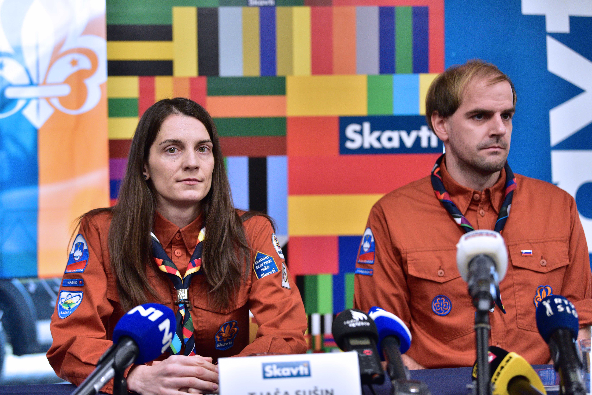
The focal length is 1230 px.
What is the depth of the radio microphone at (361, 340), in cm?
207.8
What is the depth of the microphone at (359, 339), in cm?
207.8
